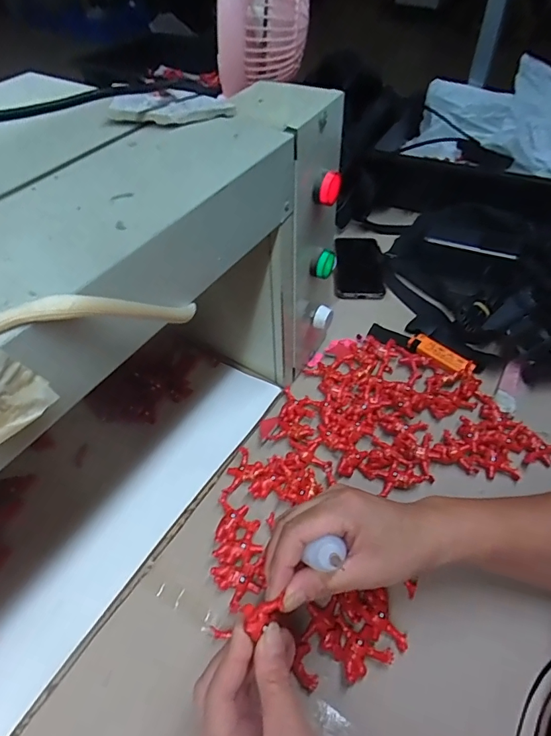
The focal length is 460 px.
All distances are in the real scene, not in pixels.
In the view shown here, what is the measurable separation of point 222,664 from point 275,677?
0.03m

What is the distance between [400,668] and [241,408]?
0.27 metres

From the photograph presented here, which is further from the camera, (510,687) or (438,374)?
(438,374)

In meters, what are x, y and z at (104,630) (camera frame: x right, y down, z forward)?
(-0.135, 0.207, 0.361)

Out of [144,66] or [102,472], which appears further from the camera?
[144,66]

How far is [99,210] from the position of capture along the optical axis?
0.27 metres

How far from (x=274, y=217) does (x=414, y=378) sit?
0.27 metres

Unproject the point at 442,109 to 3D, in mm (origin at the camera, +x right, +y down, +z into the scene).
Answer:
(312, -484, 855)

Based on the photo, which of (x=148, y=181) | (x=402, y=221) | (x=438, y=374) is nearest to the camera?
(x=148, y=181)

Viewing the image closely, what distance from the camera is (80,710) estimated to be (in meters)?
0.33

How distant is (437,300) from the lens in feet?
2.01

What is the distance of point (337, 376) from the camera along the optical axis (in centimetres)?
52.1

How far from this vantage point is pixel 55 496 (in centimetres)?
42.4

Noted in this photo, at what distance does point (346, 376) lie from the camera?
0.53 meters

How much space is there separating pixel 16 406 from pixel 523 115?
0.98 meters

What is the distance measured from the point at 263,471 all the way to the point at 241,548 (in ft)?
0.25

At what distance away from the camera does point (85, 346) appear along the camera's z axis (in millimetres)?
231

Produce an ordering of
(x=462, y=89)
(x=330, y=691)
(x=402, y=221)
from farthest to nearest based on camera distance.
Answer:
(x=462, y=89) → (x=402, y=221) → (x=330, y=691)

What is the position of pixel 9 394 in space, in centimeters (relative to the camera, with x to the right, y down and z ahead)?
(-12.0, 1.2, 20.7)

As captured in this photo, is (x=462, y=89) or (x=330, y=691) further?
(x=462, y=89)

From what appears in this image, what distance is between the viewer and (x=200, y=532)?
0.42 m

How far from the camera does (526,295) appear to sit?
55.0cm

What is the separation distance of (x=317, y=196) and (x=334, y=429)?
0.23m
